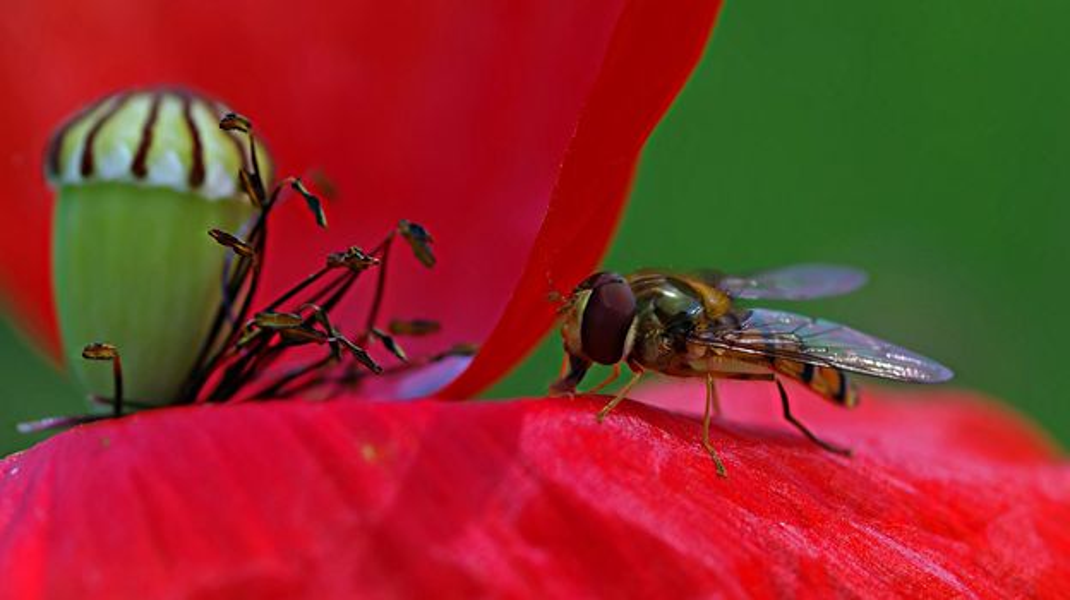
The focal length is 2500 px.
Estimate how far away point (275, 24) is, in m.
0.100
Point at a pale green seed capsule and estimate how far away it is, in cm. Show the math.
Pixel: (143, 234)
Endpoints: (126, 395), (160, 90)
Size in the image = sqrt((160 - 126)**2 + (395 - 90)**2) = 307 px
True size ~ 1.0 cm
Depth = focal length * true size / size in the image = 2500 * 1.0 / 307 = 8.1 cm
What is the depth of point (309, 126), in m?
0.099
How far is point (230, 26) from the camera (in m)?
0.100
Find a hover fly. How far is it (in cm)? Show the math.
Pixel: (727, 336)
Endpoints: (563, 323), (950, 371)
Size in the image = sqrt((950 - 563)**2 + (371 - 323)**2) = 390 px
True size ~ 1.2 cm
Depth = focal length * true size / size in the image = 2500 * 1.2 / 390 = 7.7 cm
